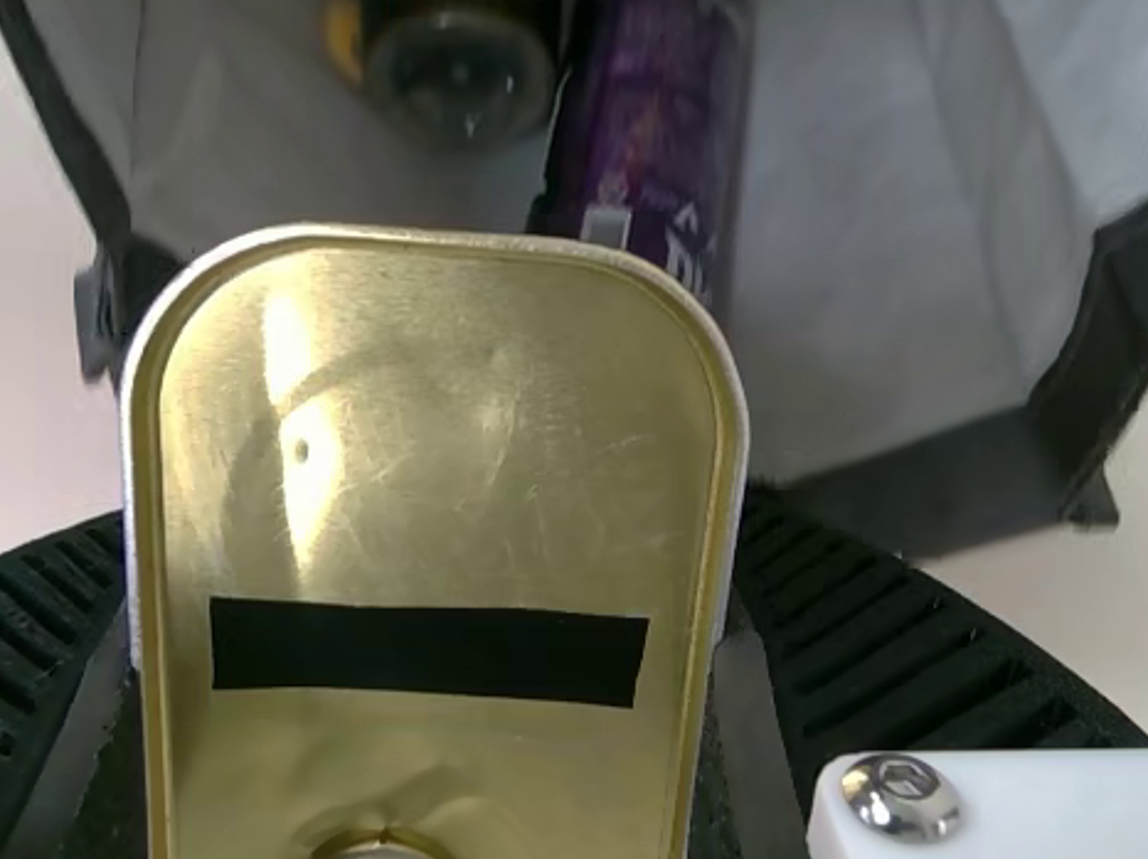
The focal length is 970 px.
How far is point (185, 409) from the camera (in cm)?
8.8
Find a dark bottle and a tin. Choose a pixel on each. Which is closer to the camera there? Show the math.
Dark bottle: at (461, 6), depth ≈ 27.7 cm
Tin: at (434, 427), depth ≈ 9.0 cm
Comparison: 9.0 < 27.7
Closer to the camera: tin
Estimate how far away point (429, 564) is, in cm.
9.2
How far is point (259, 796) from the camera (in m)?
0.095
